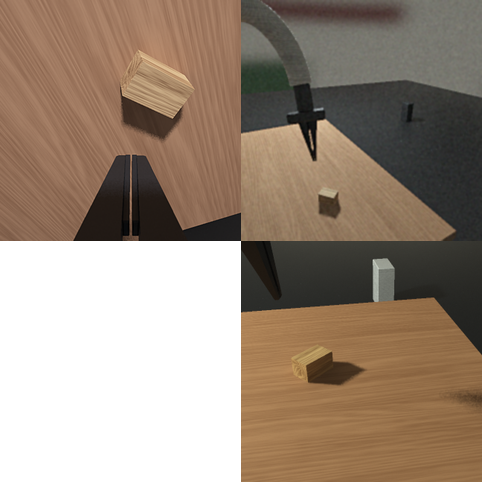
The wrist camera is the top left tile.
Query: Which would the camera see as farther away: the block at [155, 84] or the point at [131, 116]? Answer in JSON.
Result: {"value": "point at [131, 116]"}
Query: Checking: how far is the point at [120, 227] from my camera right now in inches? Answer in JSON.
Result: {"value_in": 2.4}
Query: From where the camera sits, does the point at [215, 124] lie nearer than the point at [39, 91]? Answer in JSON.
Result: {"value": false}
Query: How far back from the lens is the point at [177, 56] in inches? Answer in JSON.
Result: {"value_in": 8.7}
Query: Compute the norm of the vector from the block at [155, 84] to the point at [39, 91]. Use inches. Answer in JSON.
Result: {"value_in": 4.4}
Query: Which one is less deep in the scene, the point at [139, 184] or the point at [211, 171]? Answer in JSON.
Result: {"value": "point at [139, 184]"}
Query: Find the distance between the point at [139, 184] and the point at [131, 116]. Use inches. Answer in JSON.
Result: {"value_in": 7.0}
